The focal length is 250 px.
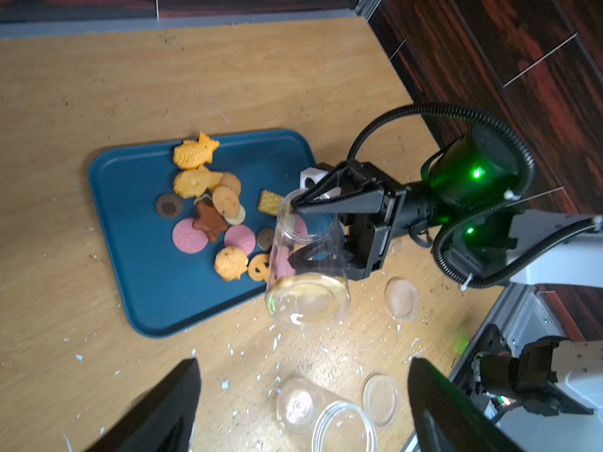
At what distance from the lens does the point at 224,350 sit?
1.019 feet

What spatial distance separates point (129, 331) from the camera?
27.5 centimetres

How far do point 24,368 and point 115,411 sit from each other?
8.9 centimetres

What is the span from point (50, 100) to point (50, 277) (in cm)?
20.0

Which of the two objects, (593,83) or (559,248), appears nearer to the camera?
(559,248)

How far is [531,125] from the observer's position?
524mm

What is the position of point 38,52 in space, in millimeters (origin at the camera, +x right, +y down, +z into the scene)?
(-324, -199, 313)

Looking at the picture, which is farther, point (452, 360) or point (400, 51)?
point (400, 51)

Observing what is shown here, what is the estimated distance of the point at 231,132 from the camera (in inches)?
15.63

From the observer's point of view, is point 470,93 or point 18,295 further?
point 470,93

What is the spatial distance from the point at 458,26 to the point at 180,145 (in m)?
0.613

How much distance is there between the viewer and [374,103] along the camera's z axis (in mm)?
578

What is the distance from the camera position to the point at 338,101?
52.6 cm

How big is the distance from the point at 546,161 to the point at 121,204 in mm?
763

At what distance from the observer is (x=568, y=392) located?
0.337 meters

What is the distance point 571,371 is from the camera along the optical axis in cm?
33.8

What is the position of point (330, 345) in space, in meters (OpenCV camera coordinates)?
(0.043, 0.166, 0.373)
